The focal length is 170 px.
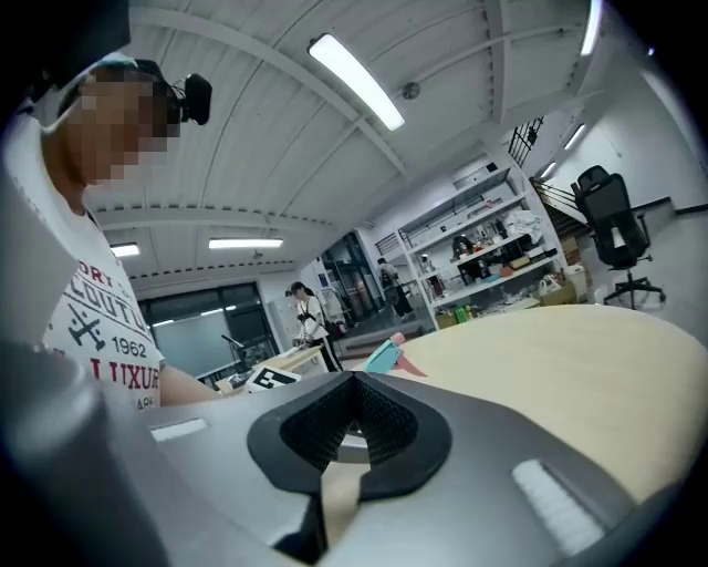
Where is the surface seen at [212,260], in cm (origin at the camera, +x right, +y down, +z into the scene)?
(-285.3, -56.9, 276.0)

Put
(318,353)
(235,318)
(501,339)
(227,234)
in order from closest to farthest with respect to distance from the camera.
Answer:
(501,339)
(318,353)
(227,234)
(235,318)

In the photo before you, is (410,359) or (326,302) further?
(326,302)

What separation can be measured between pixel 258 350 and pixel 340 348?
2.01m

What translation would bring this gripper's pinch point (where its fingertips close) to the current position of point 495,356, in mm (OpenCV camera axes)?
(378, 124, 242)

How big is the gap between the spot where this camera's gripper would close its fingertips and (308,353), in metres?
1.64

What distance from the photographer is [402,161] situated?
2.27 m

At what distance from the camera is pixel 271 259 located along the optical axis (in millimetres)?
3943

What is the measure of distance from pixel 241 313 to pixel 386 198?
409.7cm

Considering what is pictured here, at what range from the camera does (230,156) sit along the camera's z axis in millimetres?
1217

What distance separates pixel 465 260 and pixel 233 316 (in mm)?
4664

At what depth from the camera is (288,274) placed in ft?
14.87

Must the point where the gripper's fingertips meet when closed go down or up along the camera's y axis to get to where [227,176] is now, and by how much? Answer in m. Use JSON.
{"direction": "up", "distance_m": 1.331}

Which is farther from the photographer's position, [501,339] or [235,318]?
[235,318]

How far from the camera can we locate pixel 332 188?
243.9 centimetres

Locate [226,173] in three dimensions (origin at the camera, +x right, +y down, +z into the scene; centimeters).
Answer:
(-142.6, -128.6, 136.6)

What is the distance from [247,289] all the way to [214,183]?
2.97 metres

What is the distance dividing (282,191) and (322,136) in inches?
36.76

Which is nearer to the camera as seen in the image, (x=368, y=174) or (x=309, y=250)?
(x=368, y=174)

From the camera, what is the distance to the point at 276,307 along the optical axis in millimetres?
3511

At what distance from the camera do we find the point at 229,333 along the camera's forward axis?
323.4 cm

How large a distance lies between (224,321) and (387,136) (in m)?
4.64

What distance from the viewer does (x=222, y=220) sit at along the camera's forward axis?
1.81 metres

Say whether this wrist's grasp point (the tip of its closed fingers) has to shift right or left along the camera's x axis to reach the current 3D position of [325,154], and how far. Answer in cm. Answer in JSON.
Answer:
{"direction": "left", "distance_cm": 35.0}

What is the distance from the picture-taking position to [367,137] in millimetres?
1679

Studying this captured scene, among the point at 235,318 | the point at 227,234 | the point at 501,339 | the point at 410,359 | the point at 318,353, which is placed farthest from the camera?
the point at 235,318

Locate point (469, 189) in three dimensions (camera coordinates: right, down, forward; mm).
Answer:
(1529, -1318, 1777)
